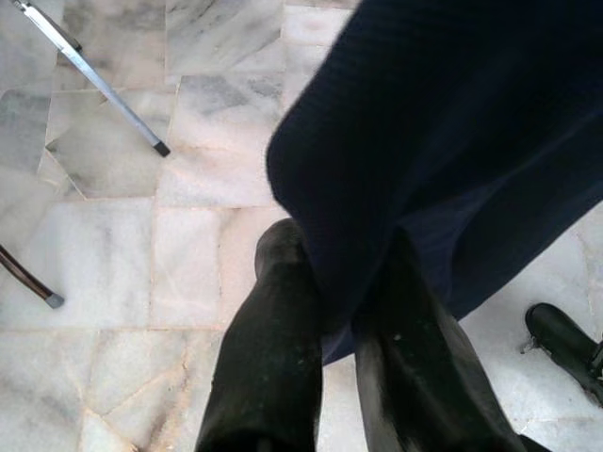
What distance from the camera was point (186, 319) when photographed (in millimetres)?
717

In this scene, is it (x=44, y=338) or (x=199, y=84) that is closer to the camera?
(x=44, y=338)

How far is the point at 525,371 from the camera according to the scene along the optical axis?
0.63 metres

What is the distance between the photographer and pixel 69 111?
92.8 centimetres

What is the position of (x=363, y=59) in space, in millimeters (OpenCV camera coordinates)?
(11, -31, 70)

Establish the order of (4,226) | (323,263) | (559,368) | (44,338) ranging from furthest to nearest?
(4,226) → (44,338) → (559,368) → (323,263)

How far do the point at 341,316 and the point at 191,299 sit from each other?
2.328 feet

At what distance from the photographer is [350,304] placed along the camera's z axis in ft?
0.22

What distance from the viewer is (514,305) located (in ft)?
2.18

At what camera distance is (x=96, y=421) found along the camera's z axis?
26.67 inches

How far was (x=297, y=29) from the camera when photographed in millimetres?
933

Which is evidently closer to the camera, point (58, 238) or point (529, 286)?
point (529, 286)

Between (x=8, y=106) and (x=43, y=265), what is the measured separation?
18.49 inches

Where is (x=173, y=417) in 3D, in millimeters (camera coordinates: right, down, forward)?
(-228, 336, 657)

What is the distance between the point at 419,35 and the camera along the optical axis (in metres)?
0.07

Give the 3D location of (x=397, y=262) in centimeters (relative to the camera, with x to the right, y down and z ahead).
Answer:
(1.7, 0.7, 6.9)

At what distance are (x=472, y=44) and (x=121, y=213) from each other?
0.86 meters

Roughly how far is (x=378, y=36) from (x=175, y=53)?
1037 mm

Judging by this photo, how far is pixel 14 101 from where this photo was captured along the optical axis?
963 millimetres

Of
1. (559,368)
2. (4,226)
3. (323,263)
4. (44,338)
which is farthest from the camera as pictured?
(4,226)

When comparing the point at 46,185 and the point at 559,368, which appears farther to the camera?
the point at 46,185

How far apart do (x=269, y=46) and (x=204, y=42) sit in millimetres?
173
